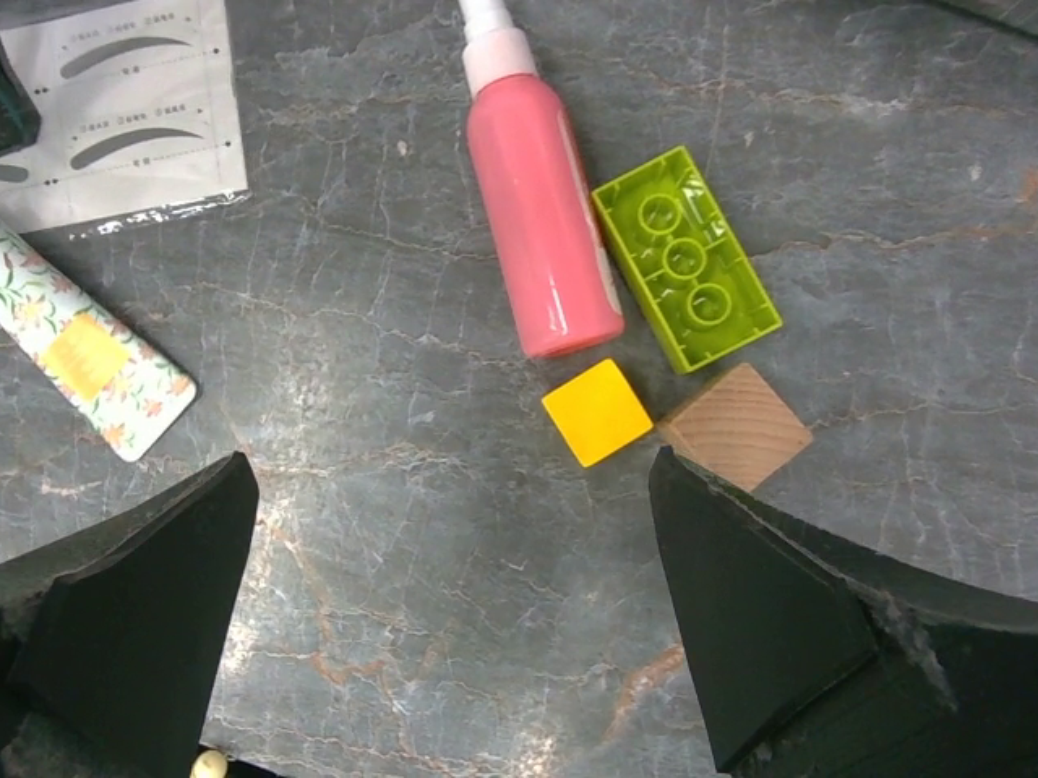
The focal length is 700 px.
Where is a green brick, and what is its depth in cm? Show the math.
Location: (678, 252)
Endpoints: (633, 171), (731, 350)
Size in pixels = √((731 - 633)² + (350 - 171)²) = 204 px
Physical size ≈ 6.4 cm
Depth = focal length · physical size / size in pixels = 700 · 6.4 / 204 = 22.0 cm
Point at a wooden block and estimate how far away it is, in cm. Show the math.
Location: (737, 430)
Endpoints: (700, 392), (771, 474)
Size in pixels = √((771 - 700)² + (474 - 392)²) = 108 px
Physical size ≈ 3.1 cm
Depth = focal length · physical size / size in pixels = 700 · 3.1 / 108 = 20.1 cm
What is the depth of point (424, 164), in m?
0.248
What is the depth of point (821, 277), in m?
0.231
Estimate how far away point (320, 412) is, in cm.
24.8
